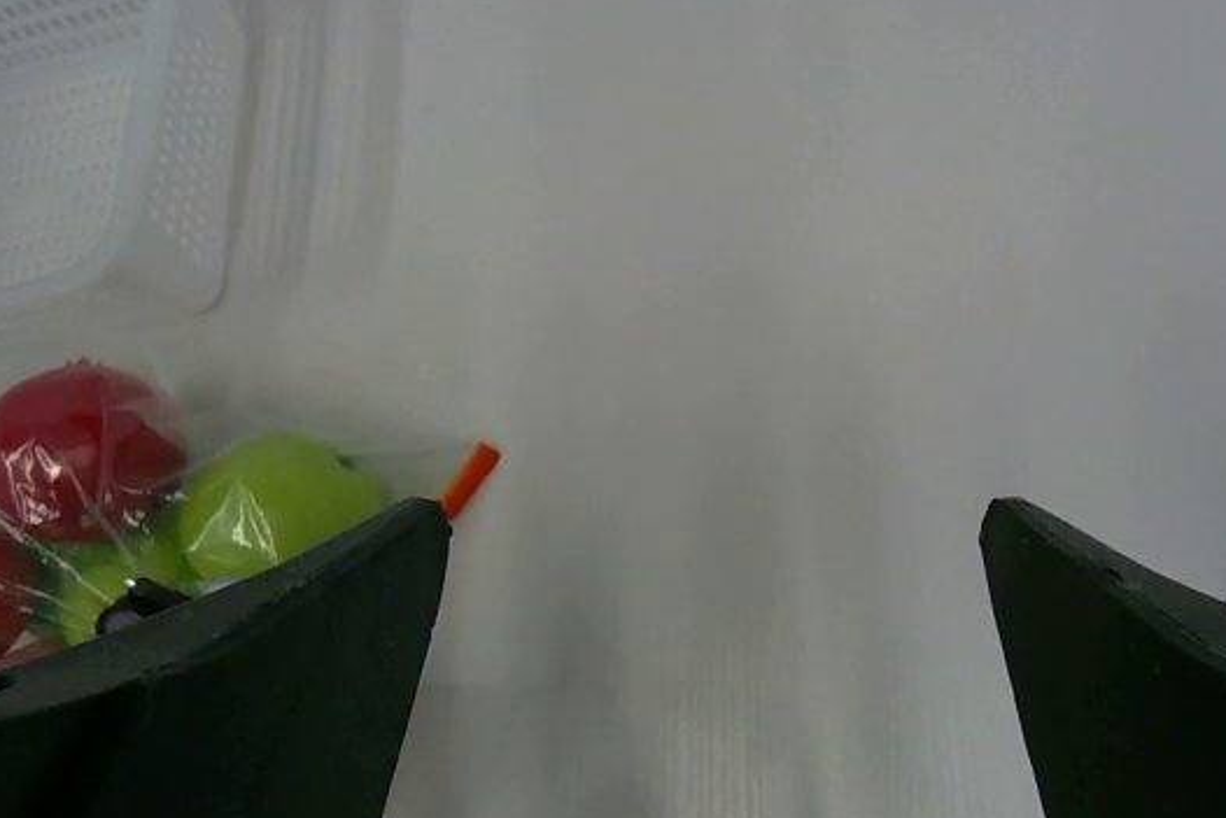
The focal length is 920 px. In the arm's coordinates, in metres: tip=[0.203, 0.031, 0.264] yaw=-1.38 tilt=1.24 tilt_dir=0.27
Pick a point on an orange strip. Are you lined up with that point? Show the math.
Orange strip: pixel (483, 462)
Where the gripper would land if it went straight down: (842, 648)
Error right in the picture: about -0.170 m
Error up in the picture: about 0.089 m
Picture right, in the arm's axes = (cos(yaw), sin(yaw)) = (cos(-1.38), sin(-1.38)) = (0.190, -0.982)
Picture up, in the arm's axes = (-sin(yaw), cos(yaw)) = (0.982, 0.190)
Move = error right * picture right + error up * picture up = -0.170 * (0.190, -0.982) + 0.089 * (0.982, 0.190) = (0.055, 0.184) m
Target = tip + move = (0.203, 0.031) + (0.055, 0.184) = (0.258, 0.215) m
Length of the move = sqrt(0.055^2 + 0.184^2) = 0.192 m
Lined up (within 0.02 m)? 0.192 >= 0.02, so no
